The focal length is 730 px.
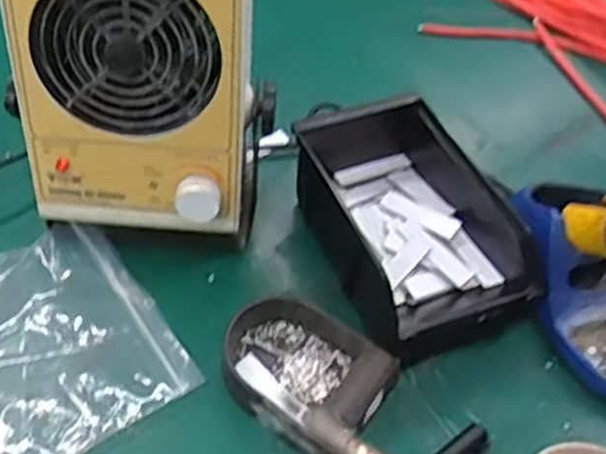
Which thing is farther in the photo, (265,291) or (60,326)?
(265,291)

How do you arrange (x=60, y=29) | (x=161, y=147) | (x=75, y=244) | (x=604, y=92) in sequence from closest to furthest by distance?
(x=60, y=29) < (x=161, y=147) < (x=75, y=244) < (x=604, y=92)

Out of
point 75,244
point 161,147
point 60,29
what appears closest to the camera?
point 60,29

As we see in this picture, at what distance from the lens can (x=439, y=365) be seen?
500mm

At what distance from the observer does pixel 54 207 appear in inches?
19.05

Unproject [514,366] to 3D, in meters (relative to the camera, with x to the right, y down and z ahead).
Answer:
(0.133, 0.088, 0.509)

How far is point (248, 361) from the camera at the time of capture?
0.48 meters

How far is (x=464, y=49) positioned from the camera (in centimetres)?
69.8

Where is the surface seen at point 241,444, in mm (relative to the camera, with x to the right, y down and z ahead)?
(-39, 129, 449)

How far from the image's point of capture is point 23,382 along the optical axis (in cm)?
45.9

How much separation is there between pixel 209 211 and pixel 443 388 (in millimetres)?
185

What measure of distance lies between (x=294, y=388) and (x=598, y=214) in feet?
0.70

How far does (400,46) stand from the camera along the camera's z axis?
2.243ft

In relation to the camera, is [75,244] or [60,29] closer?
[60,29]

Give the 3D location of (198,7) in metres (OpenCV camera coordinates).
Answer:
(-0.059, -0.122, 0.391)

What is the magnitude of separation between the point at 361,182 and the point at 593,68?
0.869 ft

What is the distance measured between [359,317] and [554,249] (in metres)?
0.13

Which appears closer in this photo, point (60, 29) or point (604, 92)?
point (60, 29)

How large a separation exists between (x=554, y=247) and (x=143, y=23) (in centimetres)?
29.6

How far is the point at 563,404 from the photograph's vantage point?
1.621ft

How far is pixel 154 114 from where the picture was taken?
0.44m

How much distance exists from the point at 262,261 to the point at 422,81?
23.5 centimetres

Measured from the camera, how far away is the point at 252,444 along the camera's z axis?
448 millimetres
